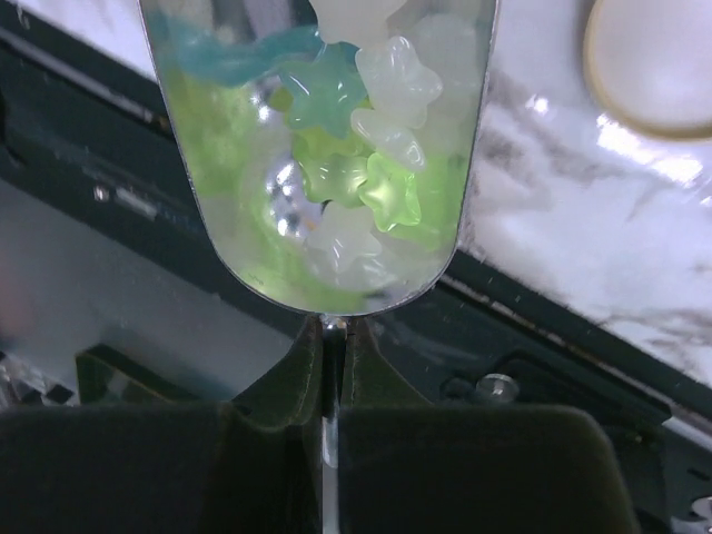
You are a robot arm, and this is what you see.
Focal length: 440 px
What's the z-distance of the point at column 320, row 246 from the camera? (in m) Format: JSON
Answer: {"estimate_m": 0.105}
Estimate the distance between the camera and the point at column 98, row 384. (in m) Format: JSON
Answer: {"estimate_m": 0.558}
closer to camera: the point at column 616, row 368 or the point at column 230, row 345? Format: JSON
Answer: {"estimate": "point at column 616, row 368"}
Say the depth of the point at column 681, row 249. (in m) Format: JSON
Answer: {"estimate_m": 0.216}
Let me know the depth of the point at column 224, row 142. (in m) Format: JSON
Answer: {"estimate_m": 0.093}
